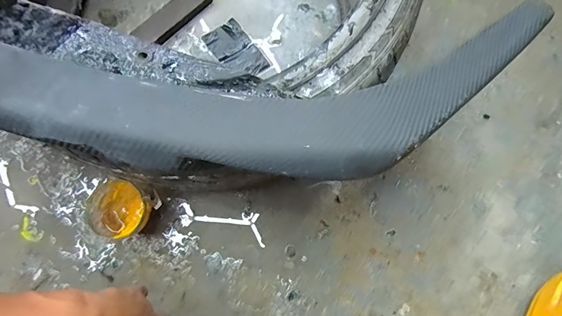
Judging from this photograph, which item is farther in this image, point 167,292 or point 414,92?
point 167,292

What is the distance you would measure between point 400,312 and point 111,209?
1.501 feet

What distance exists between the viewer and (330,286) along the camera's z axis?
1.757ft

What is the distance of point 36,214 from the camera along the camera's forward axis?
536 mm

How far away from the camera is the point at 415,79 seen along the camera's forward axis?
1.124ft

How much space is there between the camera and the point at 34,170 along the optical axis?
55.2 centimetres

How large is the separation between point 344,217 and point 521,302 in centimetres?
29.9

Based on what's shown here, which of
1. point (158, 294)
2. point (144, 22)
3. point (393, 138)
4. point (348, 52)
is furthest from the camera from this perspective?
point (144, 22)

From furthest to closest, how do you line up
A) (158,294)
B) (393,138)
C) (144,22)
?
(144,22) → (158,294) → (393,138)

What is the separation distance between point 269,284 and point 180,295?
0.134 meters

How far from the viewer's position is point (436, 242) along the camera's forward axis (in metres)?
0.555

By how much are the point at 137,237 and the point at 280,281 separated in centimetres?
22.8

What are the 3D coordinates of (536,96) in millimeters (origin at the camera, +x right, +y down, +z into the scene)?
(454, -109, 620)

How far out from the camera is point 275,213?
1.822 ft

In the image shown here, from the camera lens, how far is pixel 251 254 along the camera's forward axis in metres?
0.541

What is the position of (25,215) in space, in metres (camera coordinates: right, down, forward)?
(-0.392, 0.088, 0.536)

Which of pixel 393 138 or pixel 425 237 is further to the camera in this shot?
pixel 425 237

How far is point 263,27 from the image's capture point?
0.631 m

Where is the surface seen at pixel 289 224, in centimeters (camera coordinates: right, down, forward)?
(1.4, 10.5, 55.3)

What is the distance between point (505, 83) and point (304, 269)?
1.595 ft

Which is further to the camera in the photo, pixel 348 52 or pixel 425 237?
pixel 425 237

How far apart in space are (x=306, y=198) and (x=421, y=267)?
20.9cm

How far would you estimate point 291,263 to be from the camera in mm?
540
